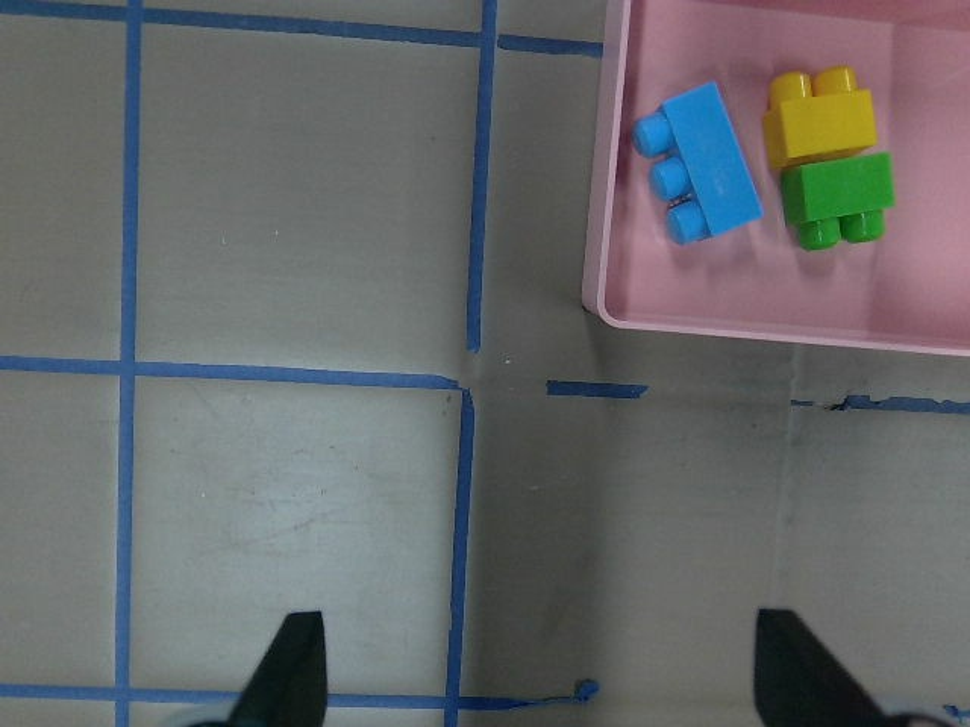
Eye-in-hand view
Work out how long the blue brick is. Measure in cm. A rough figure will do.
9 centimeters
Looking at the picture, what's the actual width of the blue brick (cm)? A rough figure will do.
6 centimeters
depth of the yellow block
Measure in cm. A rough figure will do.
47 centimeters
